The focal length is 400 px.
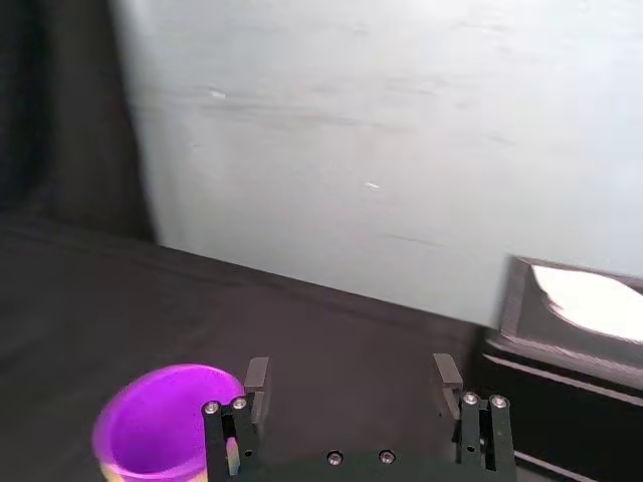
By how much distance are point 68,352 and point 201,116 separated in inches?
21.65

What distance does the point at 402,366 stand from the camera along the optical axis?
13.93 inches

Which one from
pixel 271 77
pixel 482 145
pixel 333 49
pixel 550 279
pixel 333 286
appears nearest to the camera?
pixel 550 279

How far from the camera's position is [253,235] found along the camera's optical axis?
85.7 cm

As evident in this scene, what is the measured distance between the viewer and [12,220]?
685 millimetres

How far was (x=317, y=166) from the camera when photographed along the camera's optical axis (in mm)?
709

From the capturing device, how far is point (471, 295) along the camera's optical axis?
0.672 metres

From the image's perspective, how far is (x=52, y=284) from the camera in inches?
19.28

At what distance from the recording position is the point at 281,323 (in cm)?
41.1

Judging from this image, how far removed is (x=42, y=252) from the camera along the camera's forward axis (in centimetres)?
57.0

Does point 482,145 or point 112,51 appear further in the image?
point 112,51

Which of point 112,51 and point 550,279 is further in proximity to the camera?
point 112,51

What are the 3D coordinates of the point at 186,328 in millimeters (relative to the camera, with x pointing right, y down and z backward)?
(-144, 84, -408)

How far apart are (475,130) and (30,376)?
59.6 cm

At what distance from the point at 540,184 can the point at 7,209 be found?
904 mm

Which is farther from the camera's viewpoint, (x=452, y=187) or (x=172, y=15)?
(x=172, y=15)

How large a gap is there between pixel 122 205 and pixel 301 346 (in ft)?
2.006

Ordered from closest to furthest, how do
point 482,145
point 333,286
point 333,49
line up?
1. point 482,145
2. point 333,49
3. point 333,286

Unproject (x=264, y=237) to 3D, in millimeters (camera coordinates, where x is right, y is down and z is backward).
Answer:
(-129, -21, -843)

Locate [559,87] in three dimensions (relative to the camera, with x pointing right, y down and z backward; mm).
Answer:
(296, -203, -497)

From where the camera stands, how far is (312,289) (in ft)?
1.528

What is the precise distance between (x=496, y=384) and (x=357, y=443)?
10.9cm

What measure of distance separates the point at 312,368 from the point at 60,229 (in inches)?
20.93
